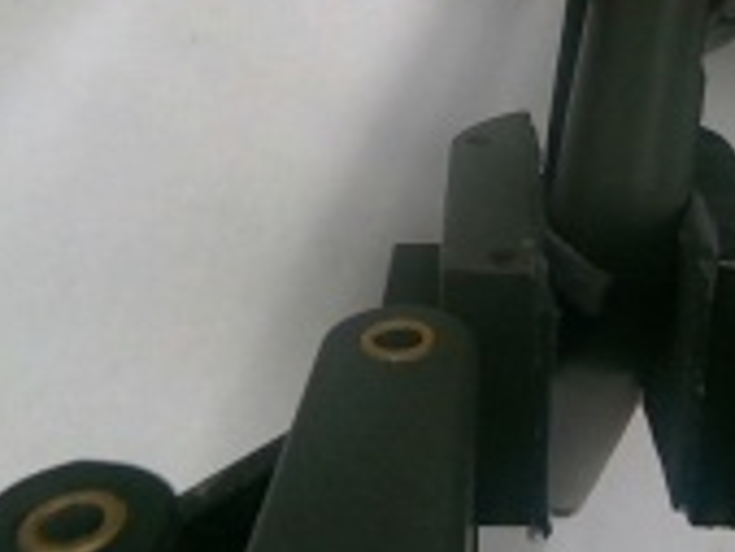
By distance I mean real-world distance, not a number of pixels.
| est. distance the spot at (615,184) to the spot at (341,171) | 0.167 m |
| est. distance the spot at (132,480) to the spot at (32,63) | 0.193 m |
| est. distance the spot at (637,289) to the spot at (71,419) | 0.156 m |
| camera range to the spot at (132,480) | 0.065 m |
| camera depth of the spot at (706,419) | 0.081 m |
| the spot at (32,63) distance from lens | 0.234 m |
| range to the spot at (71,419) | 0.216 m |
